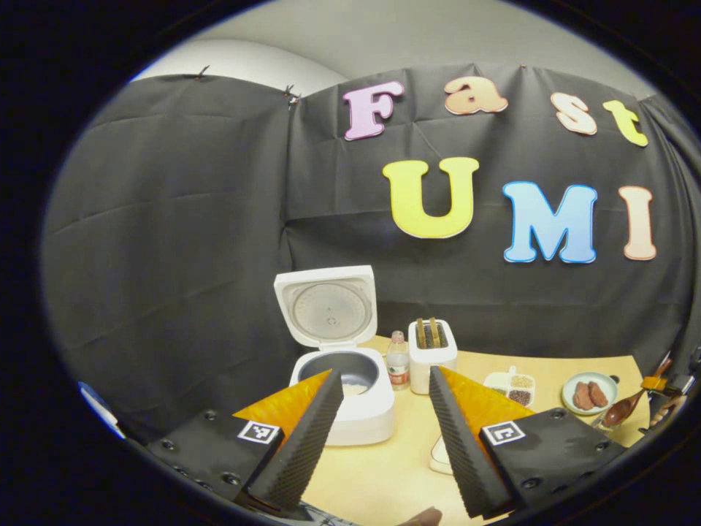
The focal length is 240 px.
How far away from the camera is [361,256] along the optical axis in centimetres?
97.1

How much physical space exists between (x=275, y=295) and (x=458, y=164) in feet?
3.329

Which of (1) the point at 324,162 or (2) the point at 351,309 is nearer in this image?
(2) the point at 351,309

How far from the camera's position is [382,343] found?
940mm

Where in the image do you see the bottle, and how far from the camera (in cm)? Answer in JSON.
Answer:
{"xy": [398, 359], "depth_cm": 60.5}

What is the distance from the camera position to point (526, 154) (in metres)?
0.530

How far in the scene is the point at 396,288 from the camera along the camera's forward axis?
91.9 cm

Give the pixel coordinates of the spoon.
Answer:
[622, 409]

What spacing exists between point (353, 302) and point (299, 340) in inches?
8.77

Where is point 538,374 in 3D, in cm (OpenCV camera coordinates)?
(60.4, 42.8, 49.6)

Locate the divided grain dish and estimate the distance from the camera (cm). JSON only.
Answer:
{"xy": [515, 387], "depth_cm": 46.9}

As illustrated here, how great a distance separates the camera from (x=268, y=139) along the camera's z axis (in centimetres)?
100.4

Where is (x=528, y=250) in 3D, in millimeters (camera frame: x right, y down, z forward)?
(591, -51, 615)

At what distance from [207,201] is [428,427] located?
1161 millimetres

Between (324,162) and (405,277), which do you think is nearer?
(405,277)

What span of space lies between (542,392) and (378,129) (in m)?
1.274

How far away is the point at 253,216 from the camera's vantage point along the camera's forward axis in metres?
0.996

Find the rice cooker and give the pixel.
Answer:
(350, 394)

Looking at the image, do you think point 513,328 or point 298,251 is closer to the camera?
point 513,328

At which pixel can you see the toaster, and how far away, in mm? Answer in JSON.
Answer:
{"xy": [432, 356], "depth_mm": 551}

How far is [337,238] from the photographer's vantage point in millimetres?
1015

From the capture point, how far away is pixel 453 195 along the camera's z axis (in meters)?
0.714
